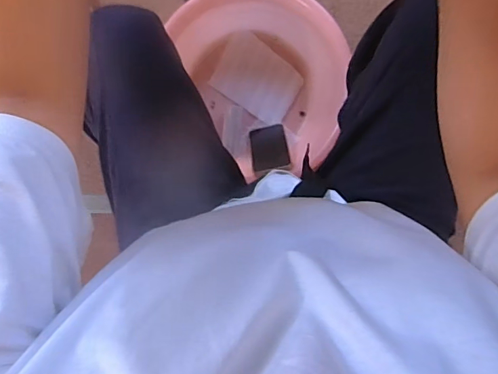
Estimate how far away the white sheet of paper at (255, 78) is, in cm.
88.1
